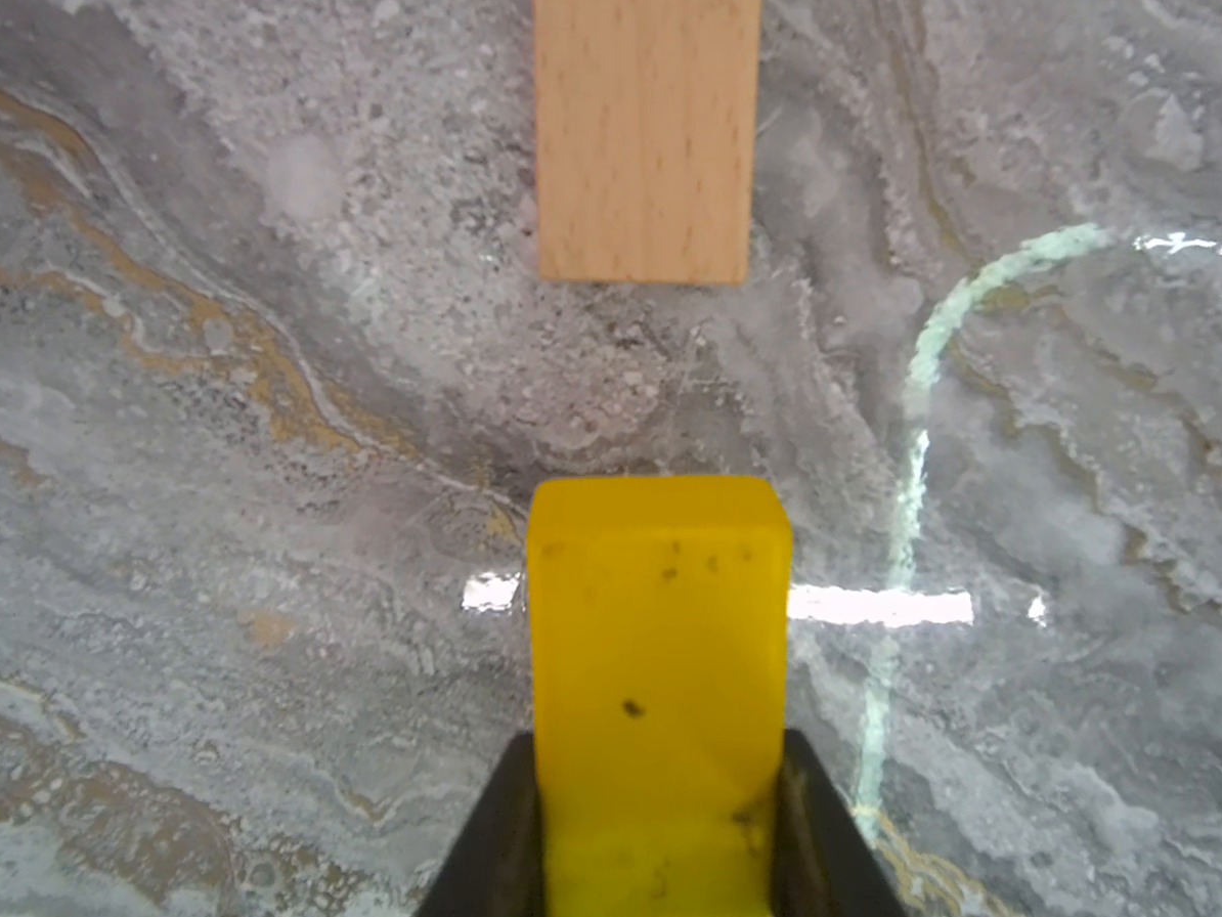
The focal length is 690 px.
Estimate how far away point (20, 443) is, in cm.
11.6
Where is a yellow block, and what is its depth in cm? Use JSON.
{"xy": [657, 556], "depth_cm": 7.5}
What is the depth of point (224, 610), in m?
0.124
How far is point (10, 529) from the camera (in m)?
0.120
